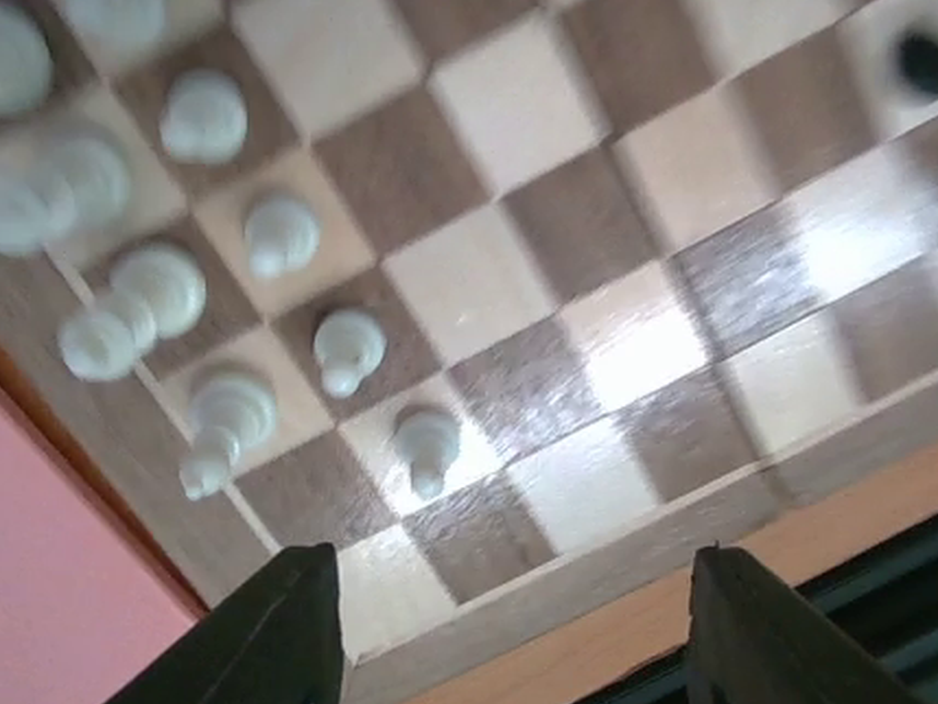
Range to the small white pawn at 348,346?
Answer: 8 inches or so.
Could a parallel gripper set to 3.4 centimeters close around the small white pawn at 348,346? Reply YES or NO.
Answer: YES
